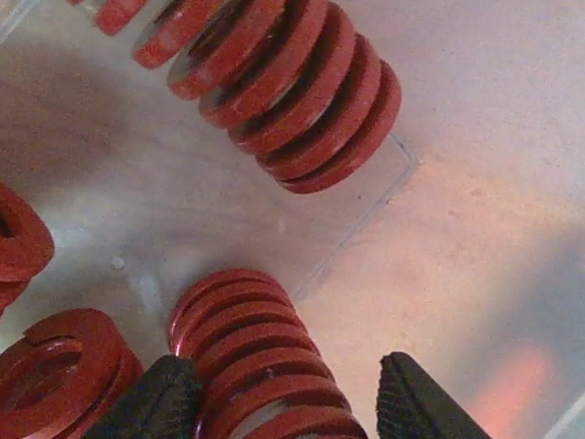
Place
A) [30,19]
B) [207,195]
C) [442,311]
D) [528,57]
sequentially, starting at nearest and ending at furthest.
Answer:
[30,19]
[207,195]
[528,57]
[442,311]

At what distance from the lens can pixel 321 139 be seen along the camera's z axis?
0.281 ft

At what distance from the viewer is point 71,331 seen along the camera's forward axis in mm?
102

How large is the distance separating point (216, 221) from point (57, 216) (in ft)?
0.106

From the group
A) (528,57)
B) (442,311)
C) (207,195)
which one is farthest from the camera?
(442,311)

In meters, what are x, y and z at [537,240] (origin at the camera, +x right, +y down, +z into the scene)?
(0.077, 0.006, 0.166)

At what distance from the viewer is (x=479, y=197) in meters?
0.149

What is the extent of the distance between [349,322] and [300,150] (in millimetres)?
74

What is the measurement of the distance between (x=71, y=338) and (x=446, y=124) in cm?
9.9

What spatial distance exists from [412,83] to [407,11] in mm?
17

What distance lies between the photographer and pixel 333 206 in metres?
0.128

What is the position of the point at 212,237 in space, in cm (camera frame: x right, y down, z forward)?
(-1.8, 0.4, 11.8)

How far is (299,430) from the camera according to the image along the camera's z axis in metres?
0.084

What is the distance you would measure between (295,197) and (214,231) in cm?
2.0

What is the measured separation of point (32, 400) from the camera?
9.6cm

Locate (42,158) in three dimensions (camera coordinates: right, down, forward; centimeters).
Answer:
(-4.6, -1.1, 9.7)

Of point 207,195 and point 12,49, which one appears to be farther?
point 207,195

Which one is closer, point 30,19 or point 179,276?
point 30,19

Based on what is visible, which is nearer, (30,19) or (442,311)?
(30,19)

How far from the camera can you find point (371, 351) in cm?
15.7

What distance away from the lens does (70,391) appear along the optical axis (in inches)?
3.49

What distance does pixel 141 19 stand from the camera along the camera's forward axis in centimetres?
9.2

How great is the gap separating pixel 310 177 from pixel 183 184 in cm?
3.1
